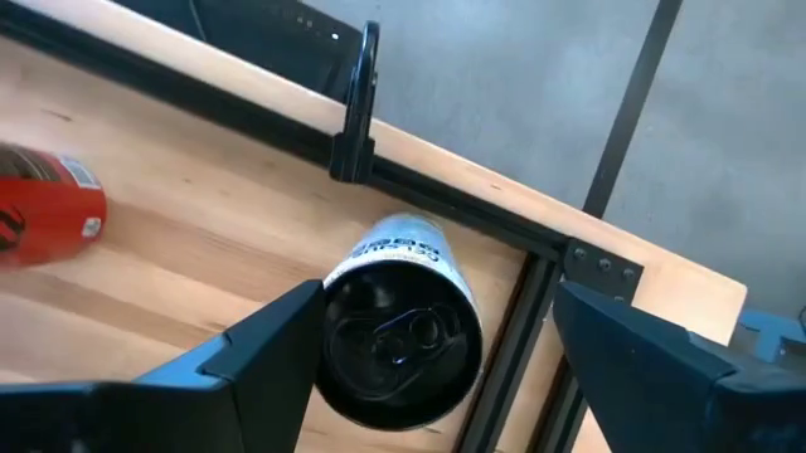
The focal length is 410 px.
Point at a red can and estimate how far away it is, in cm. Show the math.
Position in the image: (52, 193)
Endpoints: (53, 155), (53, 259)
Span in pixels = 259 - 155 = 104 px
Physical span ~ 5.5 cm
Depth = focal length * physical span / span in pixels = 410 * 5.5 / 104 = 21.7 cm
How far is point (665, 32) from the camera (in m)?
1.260
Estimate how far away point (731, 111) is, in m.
1.297
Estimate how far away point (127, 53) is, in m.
0.234
